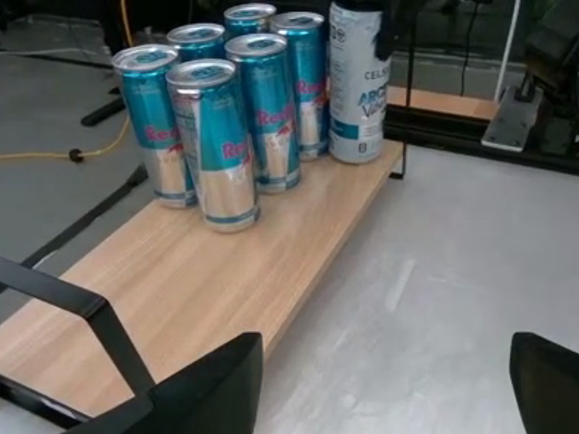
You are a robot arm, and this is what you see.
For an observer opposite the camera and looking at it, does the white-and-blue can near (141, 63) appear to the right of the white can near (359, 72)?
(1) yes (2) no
1
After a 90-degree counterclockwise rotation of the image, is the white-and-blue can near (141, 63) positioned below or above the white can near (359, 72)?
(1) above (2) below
2
